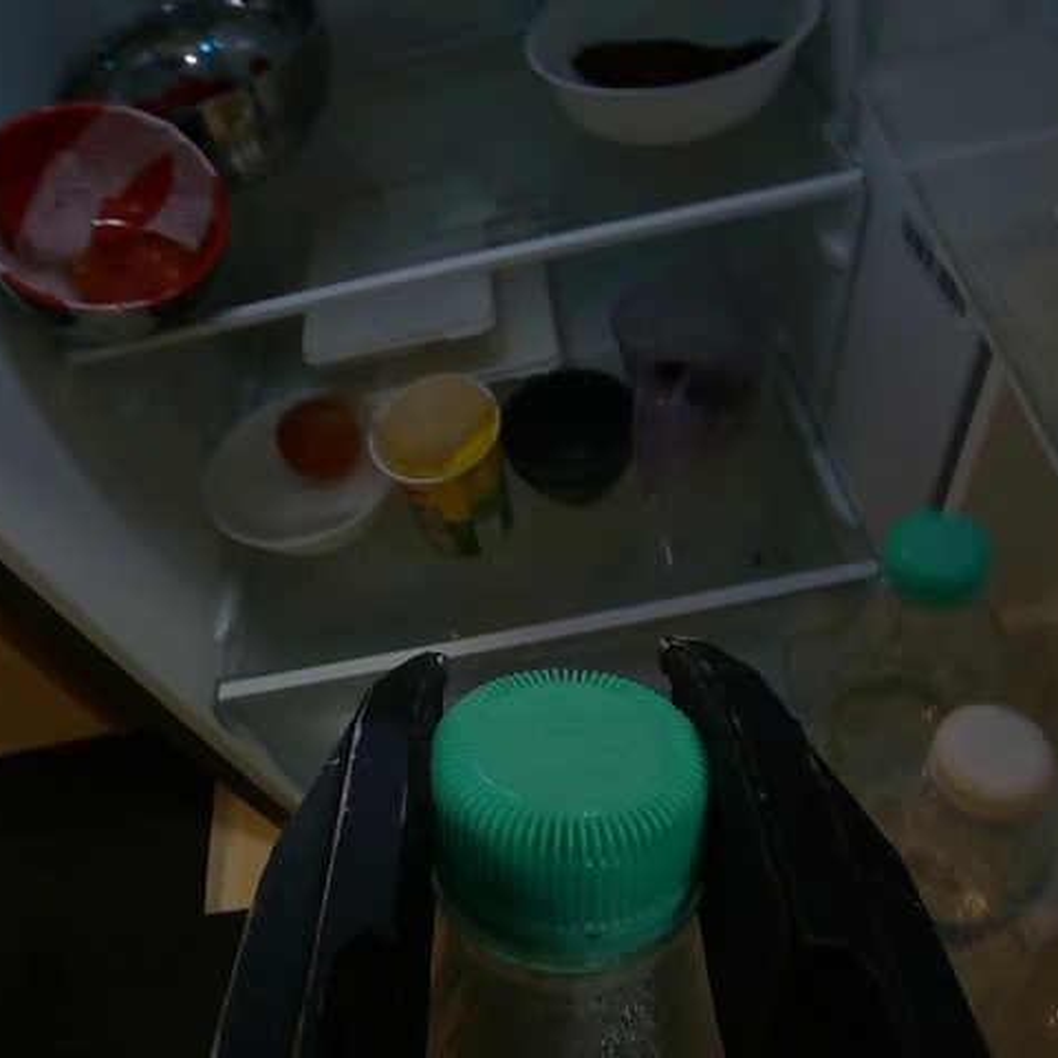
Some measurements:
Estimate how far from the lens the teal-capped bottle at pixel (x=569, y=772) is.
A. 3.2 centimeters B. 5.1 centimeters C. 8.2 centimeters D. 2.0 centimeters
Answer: C.
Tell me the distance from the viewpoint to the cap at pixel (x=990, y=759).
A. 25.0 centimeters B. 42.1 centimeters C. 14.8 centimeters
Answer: A.
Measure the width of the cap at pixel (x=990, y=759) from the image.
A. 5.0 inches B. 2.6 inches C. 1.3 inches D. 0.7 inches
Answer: C.
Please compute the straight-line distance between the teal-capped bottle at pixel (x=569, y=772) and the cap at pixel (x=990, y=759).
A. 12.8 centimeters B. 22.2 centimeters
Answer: B.
